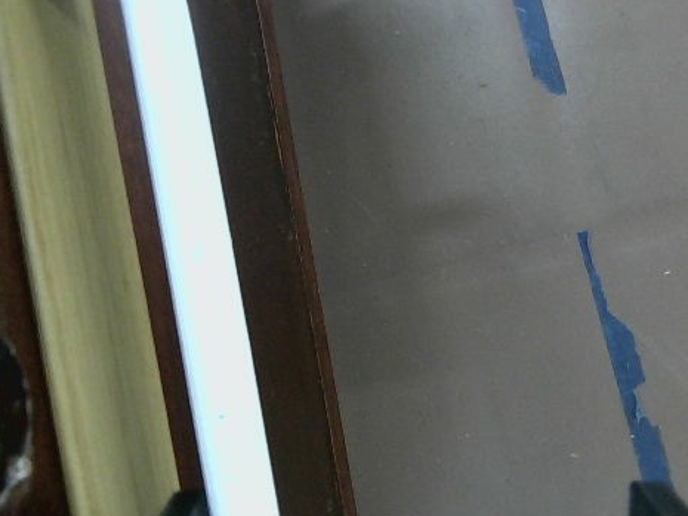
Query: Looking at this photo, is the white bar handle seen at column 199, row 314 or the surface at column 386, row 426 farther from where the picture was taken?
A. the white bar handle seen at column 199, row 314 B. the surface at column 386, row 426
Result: B
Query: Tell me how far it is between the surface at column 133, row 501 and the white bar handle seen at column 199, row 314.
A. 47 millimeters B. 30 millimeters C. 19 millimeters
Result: A
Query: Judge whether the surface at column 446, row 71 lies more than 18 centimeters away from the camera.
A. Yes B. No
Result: A
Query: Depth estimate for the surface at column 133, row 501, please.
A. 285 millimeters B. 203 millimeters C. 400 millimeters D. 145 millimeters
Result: D
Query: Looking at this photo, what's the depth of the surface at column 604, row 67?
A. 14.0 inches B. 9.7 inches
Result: B
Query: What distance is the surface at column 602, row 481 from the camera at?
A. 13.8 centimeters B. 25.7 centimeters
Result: B
